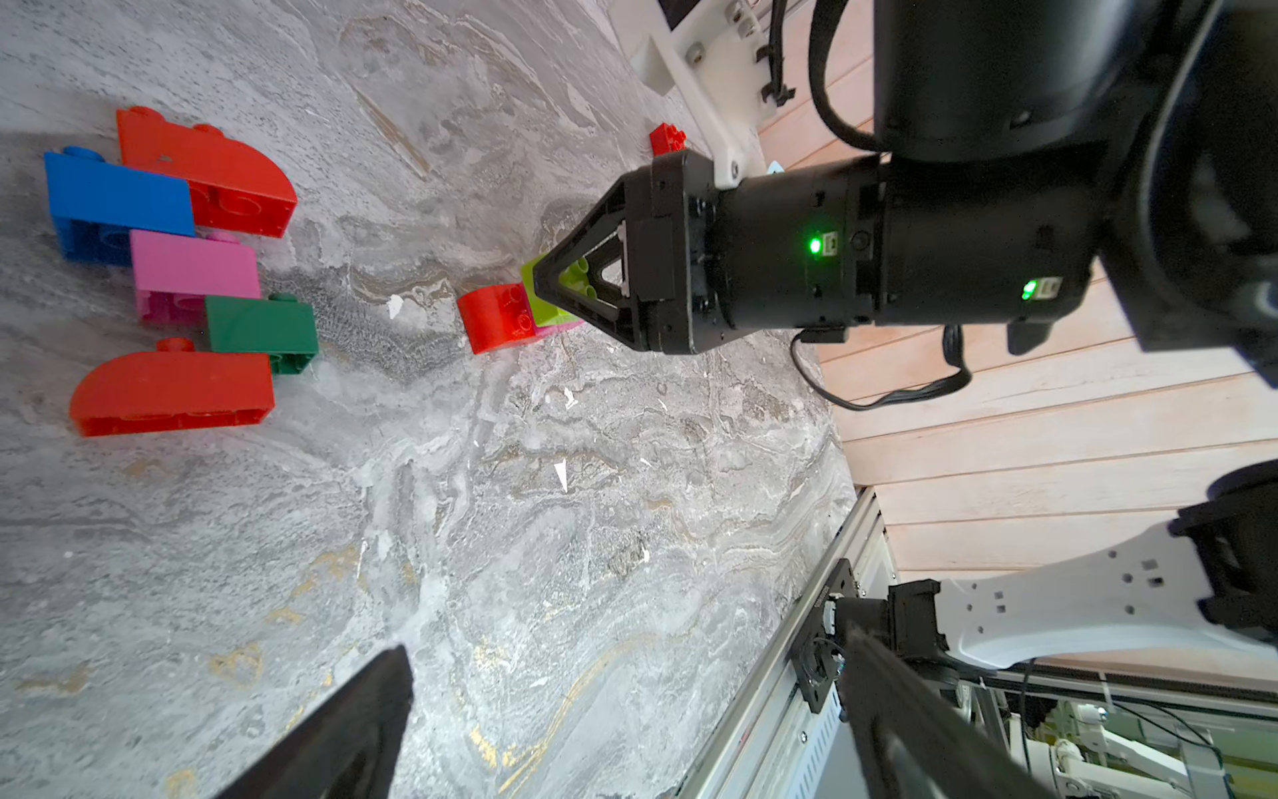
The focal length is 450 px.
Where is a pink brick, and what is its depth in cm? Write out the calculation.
Pixel: (184, 267)
Opposite edges: (193, 325), (196, 238)
Size in the image = sqrt((196 - 193)^2 + (325 - 238)^2) = 87 px
Real size ≈ 3.0 cm
Depth = focal length * real size / size in the image = 450 * 3.0 / 87 = 15.5 cm
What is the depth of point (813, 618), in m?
0.48
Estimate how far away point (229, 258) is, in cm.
16.2
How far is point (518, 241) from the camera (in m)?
0.30
